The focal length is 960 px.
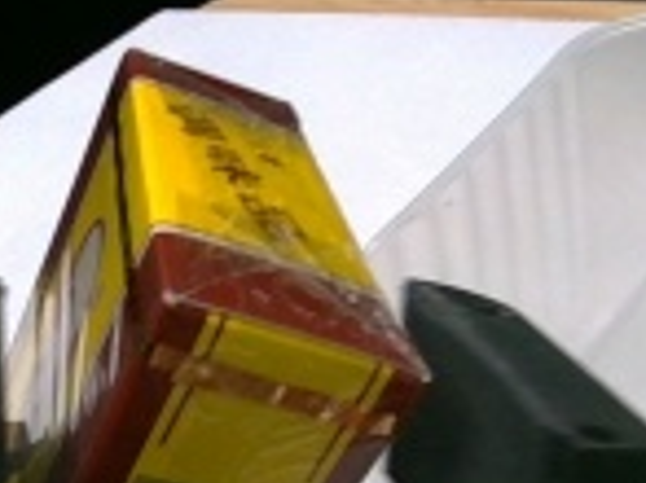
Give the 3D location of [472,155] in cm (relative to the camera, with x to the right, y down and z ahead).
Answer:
(3.2, -1.9, 22.9)

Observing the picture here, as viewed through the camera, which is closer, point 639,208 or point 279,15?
point 639,208

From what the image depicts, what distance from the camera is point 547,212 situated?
0.839ft

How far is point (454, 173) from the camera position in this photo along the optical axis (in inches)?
8.80

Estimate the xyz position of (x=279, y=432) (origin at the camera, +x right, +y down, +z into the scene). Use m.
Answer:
(-0.004, 0.016, 0.080)

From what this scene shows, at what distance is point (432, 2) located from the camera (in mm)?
584

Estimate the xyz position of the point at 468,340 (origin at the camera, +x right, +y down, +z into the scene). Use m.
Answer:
(0.012, 0.009, 0.088)

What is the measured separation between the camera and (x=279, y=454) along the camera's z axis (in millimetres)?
81

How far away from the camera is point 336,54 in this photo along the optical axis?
1.709 ft

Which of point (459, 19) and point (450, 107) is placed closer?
point (450, 107)

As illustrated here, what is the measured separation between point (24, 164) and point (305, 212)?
0.420m

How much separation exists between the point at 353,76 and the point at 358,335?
42.2 cm

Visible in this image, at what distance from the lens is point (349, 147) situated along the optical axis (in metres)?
0.433

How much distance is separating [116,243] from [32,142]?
439mm

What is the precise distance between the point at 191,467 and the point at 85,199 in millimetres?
38

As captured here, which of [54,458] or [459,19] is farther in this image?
[459,19]

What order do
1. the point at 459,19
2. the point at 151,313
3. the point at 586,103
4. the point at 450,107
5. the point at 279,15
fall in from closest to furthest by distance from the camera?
the point at 151,313, the point at 586,103, the point at 450,107, the point at 459,19, the point at 279,15

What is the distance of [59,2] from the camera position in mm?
1353

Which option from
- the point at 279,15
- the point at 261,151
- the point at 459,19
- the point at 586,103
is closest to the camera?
the point at 261,151

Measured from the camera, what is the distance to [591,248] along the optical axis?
10.83 inches

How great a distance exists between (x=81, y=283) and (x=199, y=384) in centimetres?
2.5

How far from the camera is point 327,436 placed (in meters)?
0.082

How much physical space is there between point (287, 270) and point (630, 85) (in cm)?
19.9
